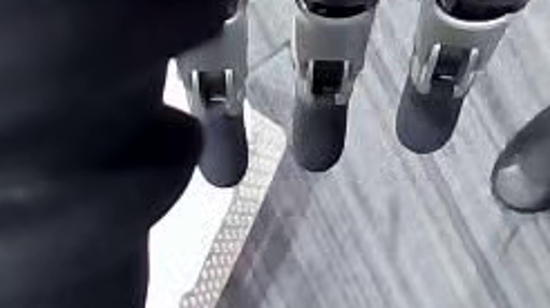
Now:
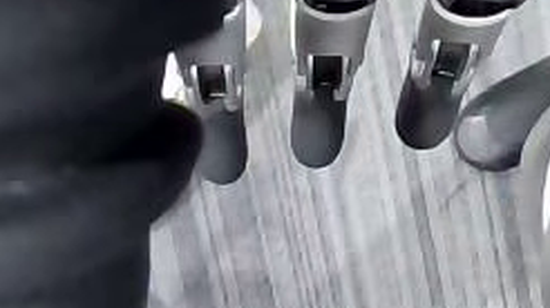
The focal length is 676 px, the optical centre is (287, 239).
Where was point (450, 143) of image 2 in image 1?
[493, 192]
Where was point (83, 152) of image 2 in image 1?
on the gripper
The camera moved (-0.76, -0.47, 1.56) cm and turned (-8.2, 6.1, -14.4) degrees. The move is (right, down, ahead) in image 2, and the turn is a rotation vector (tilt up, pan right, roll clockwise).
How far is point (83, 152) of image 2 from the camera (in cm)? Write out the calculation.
In image 1: it moves with the camera, so can't triangulate
Depth by eye ≈ 5.2 cm
